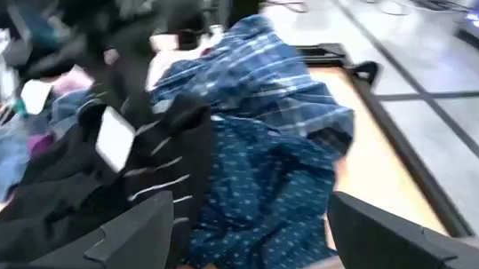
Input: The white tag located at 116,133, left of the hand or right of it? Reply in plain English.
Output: In the photo, the white tag located at 116,133 is found to the left of the gripper.
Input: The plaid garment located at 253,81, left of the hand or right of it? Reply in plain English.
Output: In the photo, the plaid garment located at 253,81 is found to the right of the gripper.
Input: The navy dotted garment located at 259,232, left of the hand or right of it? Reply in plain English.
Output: In the photo, the navy dotted garment located at 259,232 is found to the right of the gripper.
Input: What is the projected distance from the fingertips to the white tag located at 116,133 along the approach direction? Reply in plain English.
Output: Along the tool axis, the white tag located at 116,133 sits beyond the tool tip by 179 millimetres.
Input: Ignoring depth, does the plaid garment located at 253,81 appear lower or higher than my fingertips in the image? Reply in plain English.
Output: In the image, the plaid garment located at 253,81 appears higher than the fingertips.
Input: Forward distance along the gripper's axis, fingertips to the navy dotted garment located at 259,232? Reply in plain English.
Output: The forward offset of the navy dotted garment located at 259,232 from the gripper's fingertips along the gripper's pointing direction is 197 millimetres.
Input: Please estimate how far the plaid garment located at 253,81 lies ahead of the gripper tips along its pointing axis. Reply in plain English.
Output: The along-axis distance from the fingertips to the plaid garment located at 253,81 works out to 335 millimetres.
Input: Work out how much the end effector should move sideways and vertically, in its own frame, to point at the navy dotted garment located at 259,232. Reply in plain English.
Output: To center the navy dotted garment located at 259,232 on the tool axis, the gripper moves 30 millimetres right and 147 millimetres down.
